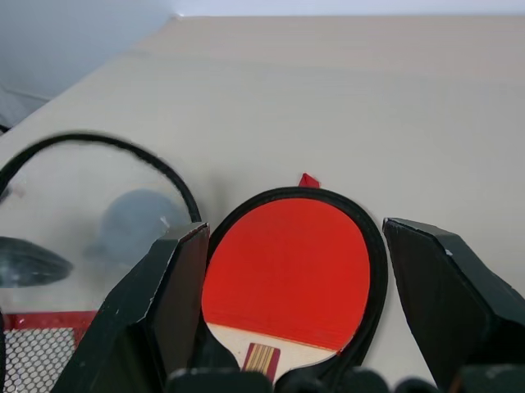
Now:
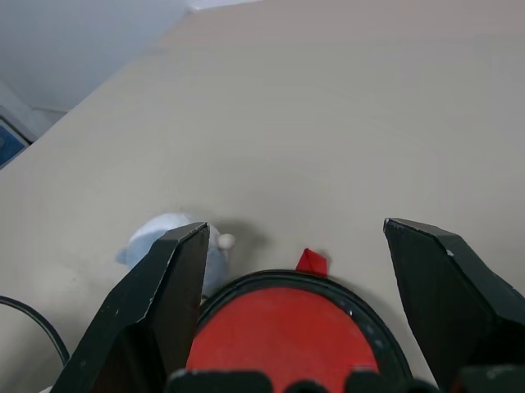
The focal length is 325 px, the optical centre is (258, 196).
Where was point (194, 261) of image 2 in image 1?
on the gripper
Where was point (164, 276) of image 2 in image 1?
on the gripper
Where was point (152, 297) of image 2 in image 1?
on the gripper
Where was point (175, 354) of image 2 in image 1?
on the gripper
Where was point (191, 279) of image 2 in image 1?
on the gripper
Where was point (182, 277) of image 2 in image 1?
on the gripper
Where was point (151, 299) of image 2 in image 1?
on the gripper
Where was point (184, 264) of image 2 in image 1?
on the gripper
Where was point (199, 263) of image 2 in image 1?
on the gripper
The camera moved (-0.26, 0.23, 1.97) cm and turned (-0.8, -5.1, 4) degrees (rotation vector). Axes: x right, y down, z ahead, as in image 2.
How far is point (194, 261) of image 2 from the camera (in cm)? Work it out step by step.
Match in image 1: it moves with the camera, so can't triangulate
Estimated depth: about 8.7 cm
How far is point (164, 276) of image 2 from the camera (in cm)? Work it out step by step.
Match in image 1: it moves with the camera, so can't triangulate
Estimated depth: about 6.7 cm
